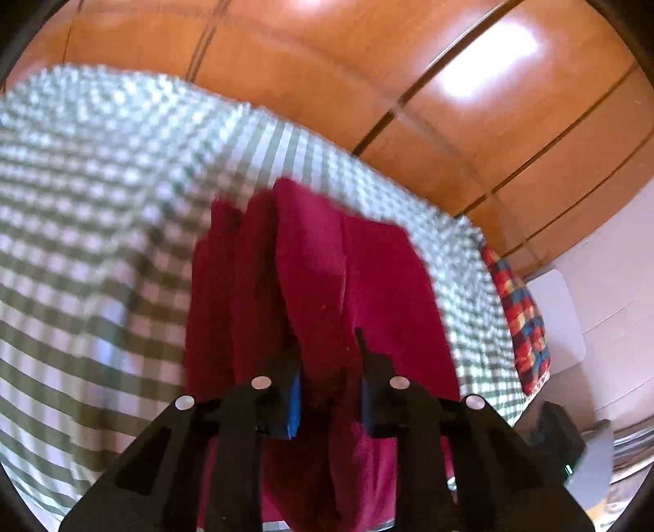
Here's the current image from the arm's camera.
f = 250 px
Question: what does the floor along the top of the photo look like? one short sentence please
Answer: it's a shiny orange-brown tiled floor with dark lines between the tiles.

Question: How far away from the viewer does the spot at (397, 90) sit?
Answer: 38.8 cm

Question: Depth estimate for the multicoloured checked cloth seen at (519, 310), please.
Answer: 54.1 cm

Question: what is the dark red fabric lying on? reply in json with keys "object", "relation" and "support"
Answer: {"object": "dark red fabric", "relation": "on", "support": "green-and-white checked cloth"}

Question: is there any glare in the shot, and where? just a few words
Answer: yes, on the shiny tiles at the upper right

Question: Give me the range from the camera to the spot at (216, 369).
Answer: 15.0 cm

Question: Give me the direct distance from the spot at (397, 90) to the multicoloured checked cloth seen at (519, 310).
Answer: 63.3 cm

